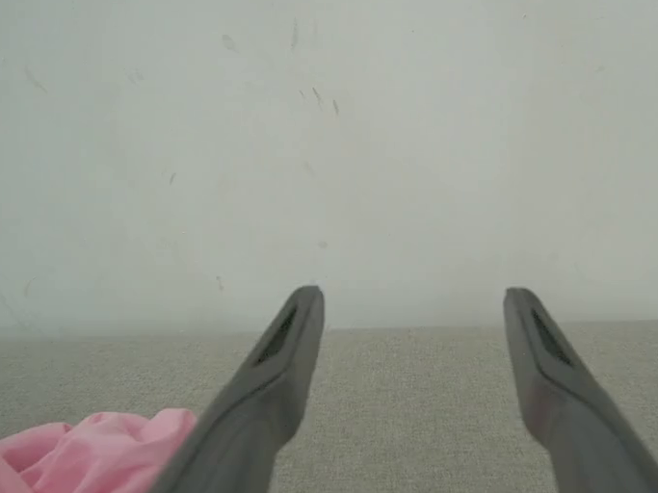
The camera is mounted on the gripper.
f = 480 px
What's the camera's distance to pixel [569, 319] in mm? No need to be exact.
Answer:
532 mm
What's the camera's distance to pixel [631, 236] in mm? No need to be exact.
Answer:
484 mm
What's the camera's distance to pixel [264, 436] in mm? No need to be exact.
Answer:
81 mm
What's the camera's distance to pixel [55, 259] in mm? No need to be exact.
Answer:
592 mm
